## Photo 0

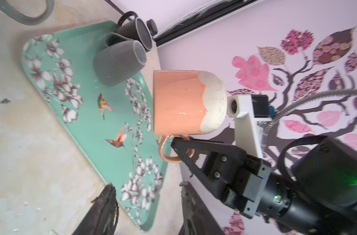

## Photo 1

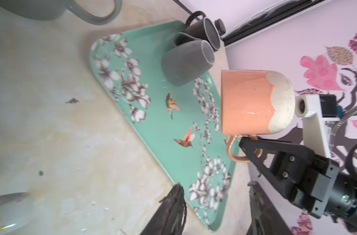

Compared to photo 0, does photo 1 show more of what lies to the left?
yes

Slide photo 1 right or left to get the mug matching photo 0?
left

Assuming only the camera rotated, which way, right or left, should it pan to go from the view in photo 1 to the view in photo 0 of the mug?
right

